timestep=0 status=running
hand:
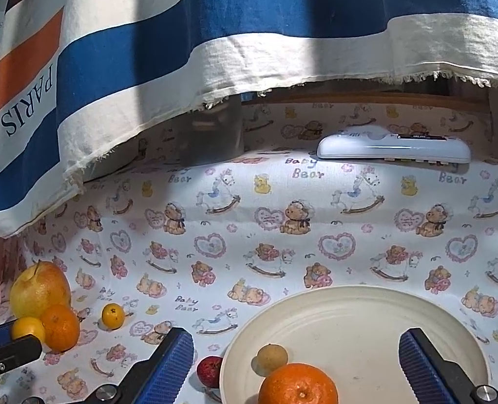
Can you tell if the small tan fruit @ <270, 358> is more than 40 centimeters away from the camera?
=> no
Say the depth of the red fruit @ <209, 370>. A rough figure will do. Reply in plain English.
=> The distance from the camera to the red fruit @ <209, 370> comes out to 20 centimeters.
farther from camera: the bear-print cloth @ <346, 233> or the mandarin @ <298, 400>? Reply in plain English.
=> Of the bear-print cloth @ <346, 233> and the mandarin @ <298, 400>, the more distant from the viewpoint is the bear-print cloth.
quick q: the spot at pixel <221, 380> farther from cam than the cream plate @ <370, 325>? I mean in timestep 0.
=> no
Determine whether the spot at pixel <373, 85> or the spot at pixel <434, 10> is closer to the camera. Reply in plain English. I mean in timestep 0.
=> Comparing the spot at pixel <373, 85> with the spot at pixel <434, 10>, the nearer to the camera is the spot at pixel <434, 10>.
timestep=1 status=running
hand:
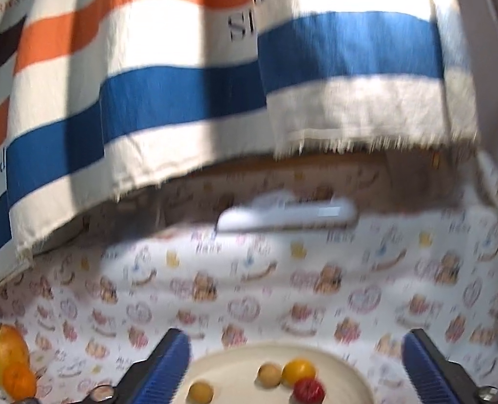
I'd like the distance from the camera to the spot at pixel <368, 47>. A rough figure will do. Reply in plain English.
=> In camera coordinates, the spot at pixel <368, 47> has a depth of 20 centimeters.
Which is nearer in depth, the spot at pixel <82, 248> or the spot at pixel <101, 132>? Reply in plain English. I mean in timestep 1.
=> Of the spot at pixel <82, 248> and the spot at pixel <101, 132>, the one in front from the camera's view is the spot at pixel <101, 132>.
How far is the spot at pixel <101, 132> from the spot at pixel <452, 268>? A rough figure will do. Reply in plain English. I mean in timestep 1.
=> In the real scene, the spot at pixel <101, 132> and the spot at pixel <452, 268> are separated by 39 centimeters, point to point.
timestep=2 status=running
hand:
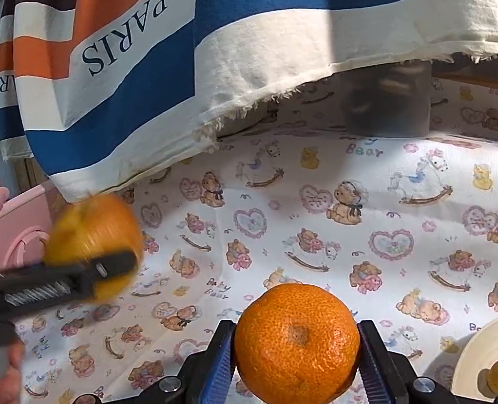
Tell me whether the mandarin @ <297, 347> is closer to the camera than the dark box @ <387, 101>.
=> yes
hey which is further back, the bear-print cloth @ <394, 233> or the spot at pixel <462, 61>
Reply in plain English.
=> From the camera's viewpoint, the farther of the bear-print cloth @ <394, 233> and the spot at pixel <462, 61> is the spot at pixel <462, 61>.
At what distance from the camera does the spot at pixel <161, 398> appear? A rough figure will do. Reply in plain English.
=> The distance from the camera to the spot at pixel <161, 398> is 7 centimeters.
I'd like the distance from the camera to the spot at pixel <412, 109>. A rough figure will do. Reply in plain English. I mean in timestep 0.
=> By my estimate, the spot at pixel <412, 109> is 33 centimeters from the camera.
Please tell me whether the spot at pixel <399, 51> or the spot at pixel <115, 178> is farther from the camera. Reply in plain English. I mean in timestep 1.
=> Of the pair the spot at pixel <399, 51> and the spot at pixel <115, 178>, the one farther out is the spot at pixel <115, 178>.
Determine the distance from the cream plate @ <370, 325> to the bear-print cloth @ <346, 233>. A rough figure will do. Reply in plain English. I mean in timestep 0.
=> Measured point to point, the cream plate @ <370, 325> and the bear-print cloth @ <346, 233> are 9 centimeters apart.
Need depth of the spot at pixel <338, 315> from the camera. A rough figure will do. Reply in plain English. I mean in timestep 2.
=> The spot at pixel <338, 315> sits 10 centimeters from the camera.
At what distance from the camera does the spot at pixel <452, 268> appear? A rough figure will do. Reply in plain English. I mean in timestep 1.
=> Relative to the camera, the spot at pixel <452, 268> sits at a depth of 26 centimeters.
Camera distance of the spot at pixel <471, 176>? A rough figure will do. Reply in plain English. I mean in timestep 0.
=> The photo places the spot at pixel <471, 176> at a depth of 21 centimeters.
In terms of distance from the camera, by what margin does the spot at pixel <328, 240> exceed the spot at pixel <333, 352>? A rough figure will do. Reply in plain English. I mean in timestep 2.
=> Measured from the camera, the spot at pixel <328, 240> sits behind the spot at pixel <333, 352> by 16 centimeters.
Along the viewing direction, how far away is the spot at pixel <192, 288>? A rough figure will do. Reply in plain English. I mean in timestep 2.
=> The spot at pixel <192, 288> appears at a camera distance of 31 centimeters.
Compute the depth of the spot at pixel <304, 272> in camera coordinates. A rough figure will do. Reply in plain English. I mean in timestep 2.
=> The depth of the spot at pixel <304, 272> is 27 centimeters.
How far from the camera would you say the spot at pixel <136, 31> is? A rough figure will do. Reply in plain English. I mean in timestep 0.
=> Measured from the camera, the spot at pixel <136, 31> is 24 centimeters away.
